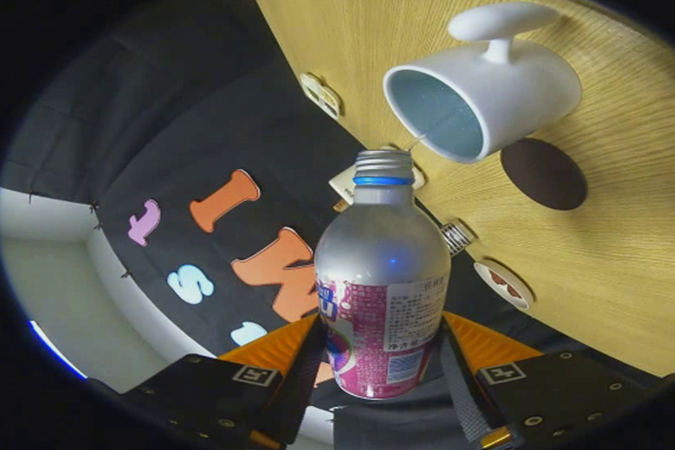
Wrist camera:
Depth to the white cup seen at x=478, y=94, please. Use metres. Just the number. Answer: 0.097
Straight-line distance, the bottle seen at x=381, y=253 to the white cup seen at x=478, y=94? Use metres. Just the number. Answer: 0.091
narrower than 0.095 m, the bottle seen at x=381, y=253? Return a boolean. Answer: True
